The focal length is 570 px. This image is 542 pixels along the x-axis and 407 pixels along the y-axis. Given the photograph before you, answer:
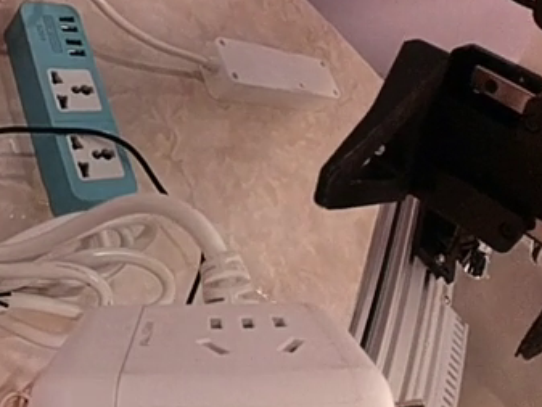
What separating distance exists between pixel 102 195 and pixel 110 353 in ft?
0.819

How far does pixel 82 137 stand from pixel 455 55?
0.739 feet

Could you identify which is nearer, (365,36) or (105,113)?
(105,113)

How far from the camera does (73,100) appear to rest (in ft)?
1.117

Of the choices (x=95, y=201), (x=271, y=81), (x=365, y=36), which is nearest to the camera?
(x=95, y=201)

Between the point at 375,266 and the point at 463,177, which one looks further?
the point at 375,266

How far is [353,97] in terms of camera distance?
0.673 m

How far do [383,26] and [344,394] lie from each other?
2.523 ft

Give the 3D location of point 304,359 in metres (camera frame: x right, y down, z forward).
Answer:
(0.006, 0.024, 0.087)

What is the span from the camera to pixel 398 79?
0.695 feet

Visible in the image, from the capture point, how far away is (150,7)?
492 millimetres

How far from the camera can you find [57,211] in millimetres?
332

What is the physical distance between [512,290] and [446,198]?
0.612m

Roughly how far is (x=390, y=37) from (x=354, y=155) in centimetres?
65.3

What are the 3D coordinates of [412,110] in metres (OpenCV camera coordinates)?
(0.053, -0.034, 0.205)

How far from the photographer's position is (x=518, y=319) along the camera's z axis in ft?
2.422

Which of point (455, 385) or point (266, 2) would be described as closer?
point (455, 385)

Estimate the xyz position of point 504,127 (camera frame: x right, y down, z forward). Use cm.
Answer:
(8.8, -2.7, 20.1)

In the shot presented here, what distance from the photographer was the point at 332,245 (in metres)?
0.518

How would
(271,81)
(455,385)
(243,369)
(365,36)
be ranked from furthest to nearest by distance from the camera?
(365,36) > (455,385) > (271,81) > (243,369)

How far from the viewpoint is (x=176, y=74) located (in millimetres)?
474

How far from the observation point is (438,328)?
1.903ft
